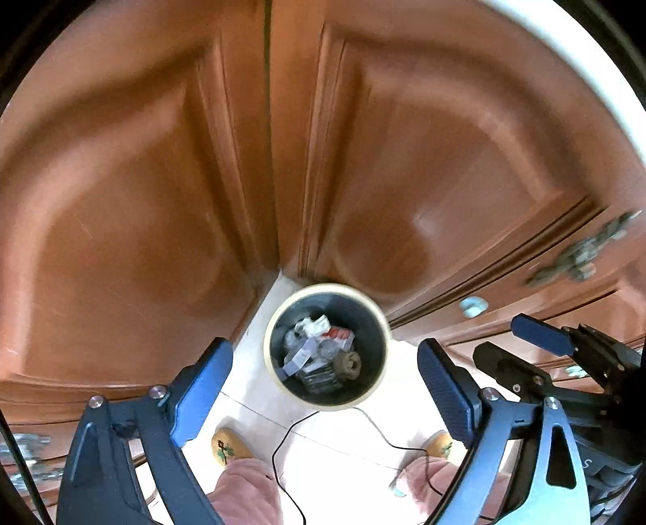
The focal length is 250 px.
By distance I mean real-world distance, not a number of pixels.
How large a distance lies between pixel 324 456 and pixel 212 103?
0.683 m

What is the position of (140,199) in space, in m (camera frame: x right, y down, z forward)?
(-0.133, -0.055, 0.142)

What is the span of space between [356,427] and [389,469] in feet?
0.562

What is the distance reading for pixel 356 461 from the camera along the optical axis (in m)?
0.489

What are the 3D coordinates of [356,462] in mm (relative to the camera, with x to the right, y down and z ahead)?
(90, 480, 489)

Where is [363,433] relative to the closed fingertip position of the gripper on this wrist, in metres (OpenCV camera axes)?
(0.107, 0.367, 0.392)

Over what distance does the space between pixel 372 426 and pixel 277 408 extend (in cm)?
24.1

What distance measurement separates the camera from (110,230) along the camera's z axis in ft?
0.410

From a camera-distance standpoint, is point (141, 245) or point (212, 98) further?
point (141, 245)

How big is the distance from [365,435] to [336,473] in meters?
0.127

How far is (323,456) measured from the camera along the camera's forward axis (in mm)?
487

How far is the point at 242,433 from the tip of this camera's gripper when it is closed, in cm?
54.2

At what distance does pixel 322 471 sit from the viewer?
47.1 cm

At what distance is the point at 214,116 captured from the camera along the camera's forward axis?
0.159 m

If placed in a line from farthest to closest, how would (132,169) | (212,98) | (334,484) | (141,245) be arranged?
(334,484) → (141,245) → (212,98) → (132,169)

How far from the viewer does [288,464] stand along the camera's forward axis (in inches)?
18.45

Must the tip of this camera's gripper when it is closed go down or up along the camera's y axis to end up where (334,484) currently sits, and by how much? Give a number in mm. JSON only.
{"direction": "down", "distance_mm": 498}

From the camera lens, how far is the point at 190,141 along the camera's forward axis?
156 mm

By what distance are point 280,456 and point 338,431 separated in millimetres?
159

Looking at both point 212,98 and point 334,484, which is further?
point 334,484

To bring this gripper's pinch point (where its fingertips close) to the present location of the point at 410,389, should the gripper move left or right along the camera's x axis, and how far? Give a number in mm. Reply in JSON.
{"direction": "right", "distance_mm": 234}

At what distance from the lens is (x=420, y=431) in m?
0.525

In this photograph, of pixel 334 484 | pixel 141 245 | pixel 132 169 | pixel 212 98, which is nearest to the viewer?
pixel 132 169

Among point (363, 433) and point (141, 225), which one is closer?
point (141, 225)

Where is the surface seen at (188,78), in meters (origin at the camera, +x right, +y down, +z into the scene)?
(-0.089, -0.131, 0.110)

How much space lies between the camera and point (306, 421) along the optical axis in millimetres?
518

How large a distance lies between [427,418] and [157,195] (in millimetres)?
724
